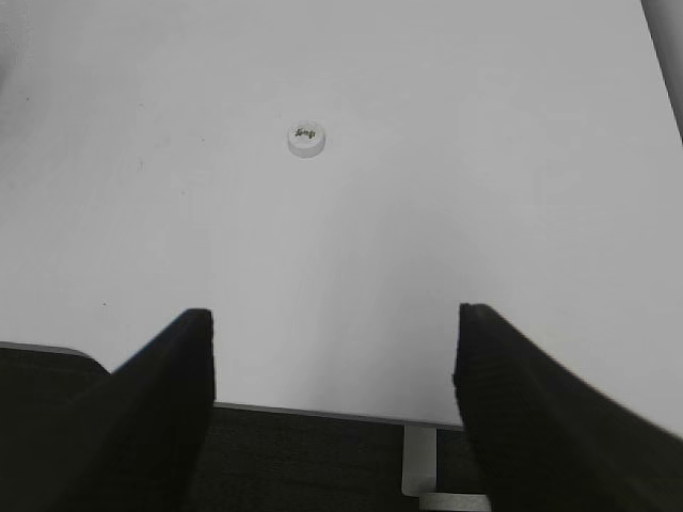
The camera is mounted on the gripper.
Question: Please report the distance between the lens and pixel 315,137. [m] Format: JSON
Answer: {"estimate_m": 0.426}

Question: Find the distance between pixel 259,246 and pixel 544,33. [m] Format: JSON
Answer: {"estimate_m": 0.348}

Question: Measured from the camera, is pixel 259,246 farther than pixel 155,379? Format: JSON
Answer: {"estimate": true}

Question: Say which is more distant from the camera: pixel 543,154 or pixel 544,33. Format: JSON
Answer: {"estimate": "pixel 544,33"}

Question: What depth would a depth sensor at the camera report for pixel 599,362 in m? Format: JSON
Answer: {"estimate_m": 0.354}

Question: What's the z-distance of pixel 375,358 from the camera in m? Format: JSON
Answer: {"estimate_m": 0.349}

